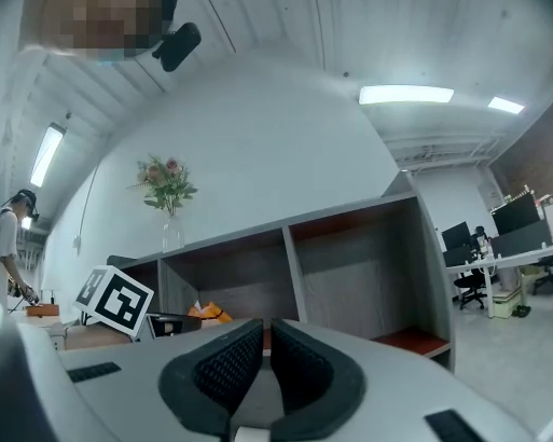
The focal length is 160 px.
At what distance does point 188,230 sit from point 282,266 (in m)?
0.34

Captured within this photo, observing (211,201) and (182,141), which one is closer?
(211,201)

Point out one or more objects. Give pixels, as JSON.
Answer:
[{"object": "person", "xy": [12, 247]}]

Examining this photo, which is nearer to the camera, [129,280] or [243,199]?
[129,280]

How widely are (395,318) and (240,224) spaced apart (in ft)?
1.53

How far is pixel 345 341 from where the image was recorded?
6.6cm

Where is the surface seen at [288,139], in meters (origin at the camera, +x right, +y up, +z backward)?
(0.041, 0.275, -0.527)

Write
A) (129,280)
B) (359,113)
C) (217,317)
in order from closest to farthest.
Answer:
(129,280), (217,317), (359,113)

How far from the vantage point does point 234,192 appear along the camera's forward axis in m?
0.50

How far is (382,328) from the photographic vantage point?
0.955 feet

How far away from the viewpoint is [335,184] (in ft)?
1.43

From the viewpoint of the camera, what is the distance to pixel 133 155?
33.06 inches

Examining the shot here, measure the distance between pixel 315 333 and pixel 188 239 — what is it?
51.7 centimetres

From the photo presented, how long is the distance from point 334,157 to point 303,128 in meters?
0.17

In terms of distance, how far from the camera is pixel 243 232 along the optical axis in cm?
30.6

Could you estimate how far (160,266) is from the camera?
326 millimetres

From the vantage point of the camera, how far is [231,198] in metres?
0.50

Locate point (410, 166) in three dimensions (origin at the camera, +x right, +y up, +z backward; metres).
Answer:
(2.754, 1.186, -2.813)
